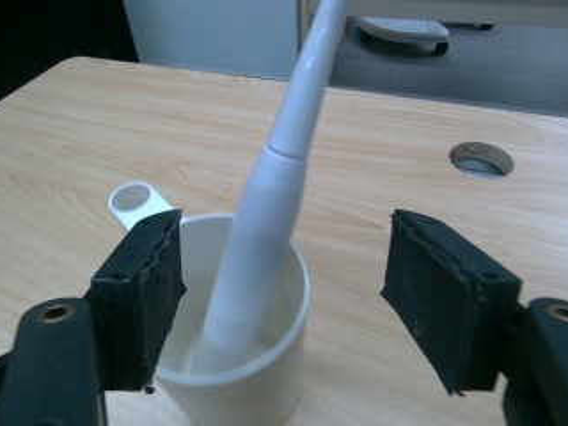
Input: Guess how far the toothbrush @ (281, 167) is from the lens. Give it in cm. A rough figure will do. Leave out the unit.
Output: 13
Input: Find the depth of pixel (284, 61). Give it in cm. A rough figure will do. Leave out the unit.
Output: 137
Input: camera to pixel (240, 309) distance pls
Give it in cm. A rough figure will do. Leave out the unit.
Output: 15
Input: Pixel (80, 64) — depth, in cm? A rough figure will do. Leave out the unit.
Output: 52
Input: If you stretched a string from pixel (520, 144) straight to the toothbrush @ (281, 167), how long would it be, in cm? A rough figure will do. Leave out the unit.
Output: 30
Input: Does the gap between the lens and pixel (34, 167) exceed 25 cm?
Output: yes
